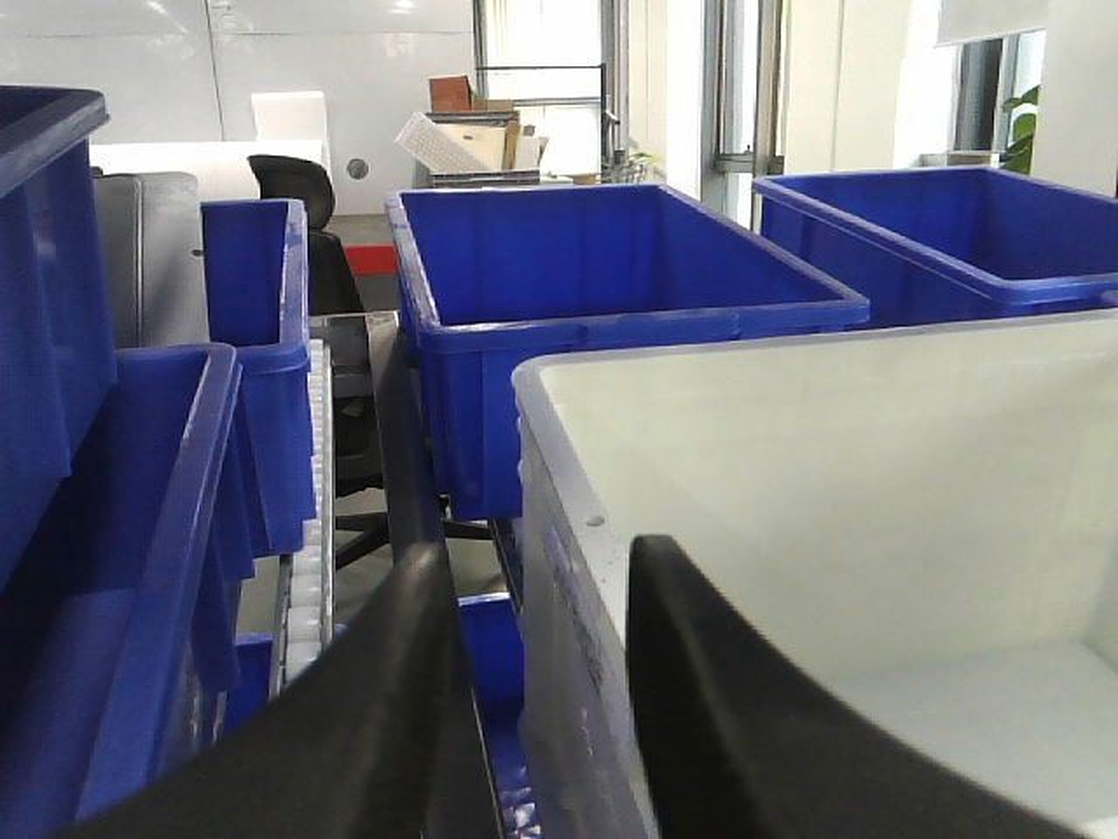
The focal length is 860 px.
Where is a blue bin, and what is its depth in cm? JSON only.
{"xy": [514, 275], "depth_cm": 103.7}
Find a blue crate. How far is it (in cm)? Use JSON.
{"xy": [44, 287], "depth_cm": 41.1}
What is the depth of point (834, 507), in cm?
47.6
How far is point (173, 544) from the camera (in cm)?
36.0
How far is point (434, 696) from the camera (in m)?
0.110
